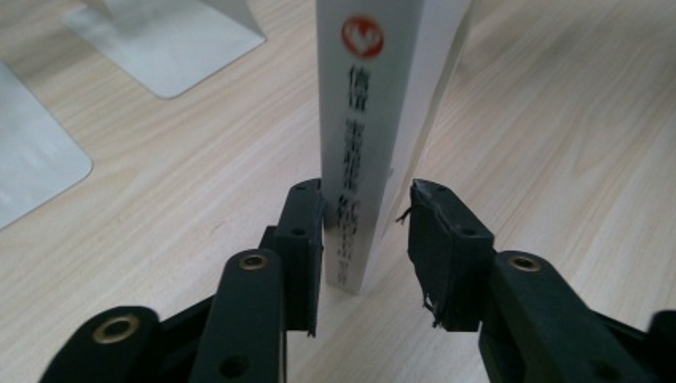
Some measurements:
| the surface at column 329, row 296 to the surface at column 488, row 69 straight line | 18.5 centimeters |
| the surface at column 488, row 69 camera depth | 23.3 centimeters |
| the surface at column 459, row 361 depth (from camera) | 13.5 centimeters |
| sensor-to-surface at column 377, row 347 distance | 13.7 centimeters |
